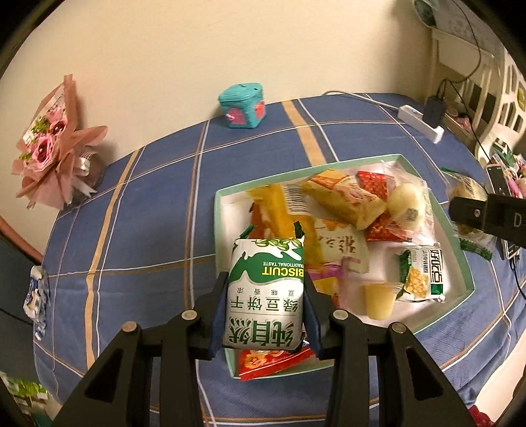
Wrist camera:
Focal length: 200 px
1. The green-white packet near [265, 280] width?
~3.8 cm.
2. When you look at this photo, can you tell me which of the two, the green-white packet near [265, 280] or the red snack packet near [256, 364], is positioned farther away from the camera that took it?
The red snack packet.
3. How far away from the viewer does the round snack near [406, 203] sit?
~17.6 cm.
